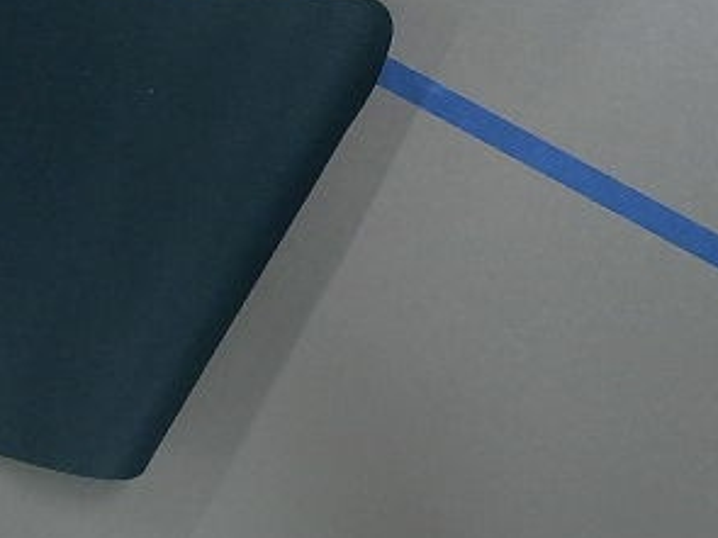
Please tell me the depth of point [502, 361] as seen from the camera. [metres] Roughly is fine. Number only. 0.38
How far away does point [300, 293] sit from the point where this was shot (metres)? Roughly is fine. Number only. 0.38
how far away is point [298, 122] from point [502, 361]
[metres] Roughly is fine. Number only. 0.11
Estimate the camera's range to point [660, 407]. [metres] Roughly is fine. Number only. 0.38
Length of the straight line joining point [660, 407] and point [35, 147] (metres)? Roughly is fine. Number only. 0.23
